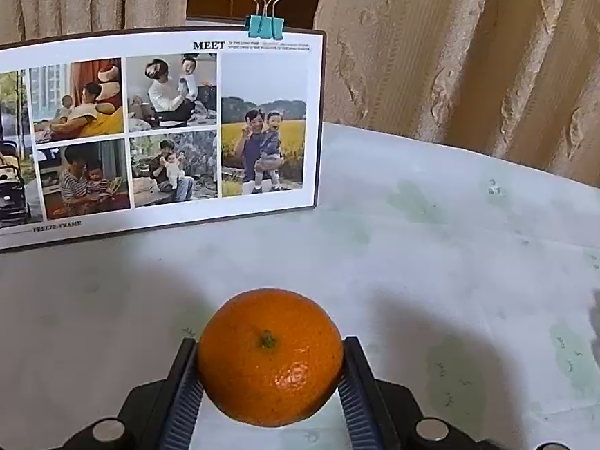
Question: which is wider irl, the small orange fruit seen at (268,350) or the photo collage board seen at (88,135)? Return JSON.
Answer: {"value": "photo collage board"}

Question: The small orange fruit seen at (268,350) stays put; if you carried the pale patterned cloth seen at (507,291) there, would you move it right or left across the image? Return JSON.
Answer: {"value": "left"}

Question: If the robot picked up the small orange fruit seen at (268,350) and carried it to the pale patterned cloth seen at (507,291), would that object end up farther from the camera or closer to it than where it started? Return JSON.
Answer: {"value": "farther"}

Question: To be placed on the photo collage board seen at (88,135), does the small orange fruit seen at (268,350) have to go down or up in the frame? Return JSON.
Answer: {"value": "up"}

